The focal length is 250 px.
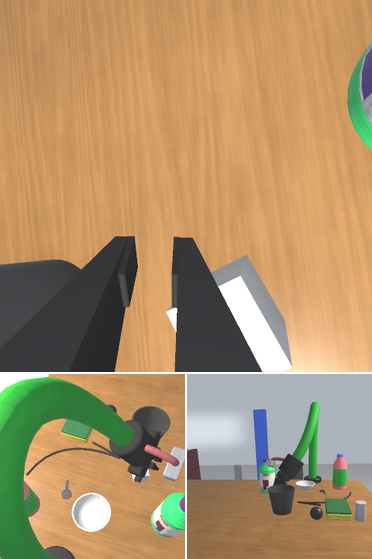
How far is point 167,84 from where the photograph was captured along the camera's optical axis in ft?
0.451

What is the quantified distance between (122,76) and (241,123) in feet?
0.251

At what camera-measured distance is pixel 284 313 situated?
0.380ft

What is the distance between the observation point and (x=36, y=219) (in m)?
0.162

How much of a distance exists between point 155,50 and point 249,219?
106 millimetres

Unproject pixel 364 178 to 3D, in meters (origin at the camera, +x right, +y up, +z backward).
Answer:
(0.077, 0.004, -0.108)

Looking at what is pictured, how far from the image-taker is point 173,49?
137mm

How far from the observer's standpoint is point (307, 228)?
11.4cm

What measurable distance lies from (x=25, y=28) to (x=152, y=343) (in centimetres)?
21.8

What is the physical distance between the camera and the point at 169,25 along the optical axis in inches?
5.44

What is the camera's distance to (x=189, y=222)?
0.131 meters

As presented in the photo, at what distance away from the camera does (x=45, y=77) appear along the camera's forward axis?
16.4cm

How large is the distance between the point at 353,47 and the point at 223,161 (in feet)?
0.248

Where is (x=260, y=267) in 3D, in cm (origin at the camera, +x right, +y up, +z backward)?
(3.6, -3.9, -12.0)

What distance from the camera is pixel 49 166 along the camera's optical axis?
160 millimetres

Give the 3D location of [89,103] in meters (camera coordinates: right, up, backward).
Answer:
(-0.060, 0.051, -0.153)

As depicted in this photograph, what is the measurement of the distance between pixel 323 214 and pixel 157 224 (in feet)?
0.267
